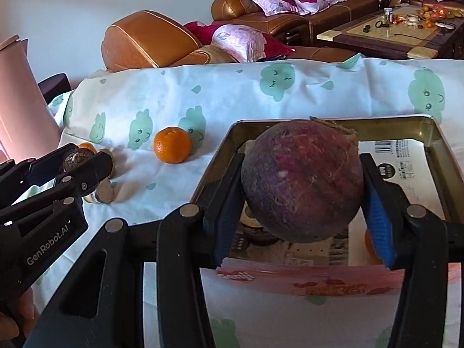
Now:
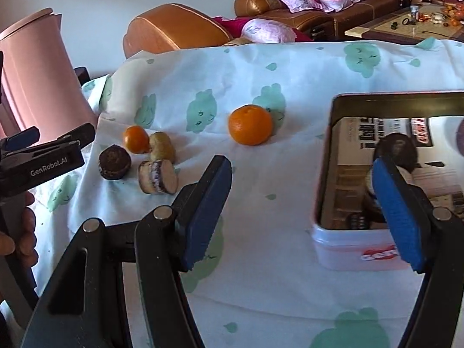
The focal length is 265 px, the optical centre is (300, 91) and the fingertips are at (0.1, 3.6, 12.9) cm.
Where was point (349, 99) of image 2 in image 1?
[251, 125]
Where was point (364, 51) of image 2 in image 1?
[281, 73]
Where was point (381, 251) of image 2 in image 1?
[229, 273]
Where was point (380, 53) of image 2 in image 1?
[295, 75]
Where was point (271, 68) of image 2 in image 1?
[196, 91]
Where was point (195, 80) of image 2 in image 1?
[137, 100]
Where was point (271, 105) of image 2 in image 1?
[194, 126]
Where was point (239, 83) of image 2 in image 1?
[170, 104]
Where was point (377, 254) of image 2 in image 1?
[230, 276]
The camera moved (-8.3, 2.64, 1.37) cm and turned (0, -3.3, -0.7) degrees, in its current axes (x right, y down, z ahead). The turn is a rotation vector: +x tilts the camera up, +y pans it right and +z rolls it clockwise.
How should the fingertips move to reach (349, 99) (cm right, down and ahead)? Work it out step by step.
Match in image 1: (251, 125)
Lens distortion: small
Corrected for the turn = (251, 125) rotated by (0, 3.3, 0.7) degrees = (266, 124)
Shift in x = 266 - 349 = -83 px
Pixels from centre = 266 - 300 = -34 px
Depth = (focal length × move right - pixels from centre × move ahead) / shift = (265 × (-8.3) - (-34) × 1.37) / (-83) = (-2199.5 - (-46.58)) / (-83) = -2152.92 / (-83) = 25.9 cm
Right of the camera = (x - centre x) × depth / focal length = (349 - 300) × 25.9 / 265 = 4.8 cm
Down from the camera = (y - centre y) × depth / focal length = (99 - 91) × 25.9 / 265 = 0.8 cm
From the fingertips = (right, down, depth) - fingertips = (4.8, 0.8, 25.9) - (0.1, 3.6, 12.9) = (4.7, -2.8, 13.0) cm
Between the fingers? no
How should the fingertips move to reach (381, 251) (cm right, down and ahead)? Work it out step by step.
Match in image 1: (229, 273)
Lens distortion: too large to triangulate
Depth by eye ≈ 12.2 cm
Right of the camera ≈ 4.5 cm
Down from the camera ≈ 8.8 cm
From the fingertips = (right, down, depth) - fingertips = (4.5, 8.8, 12.2) - (0.1, 3.6, 12.9) = (4.4, 5.2, -0.7) cm
Between the fingers? no
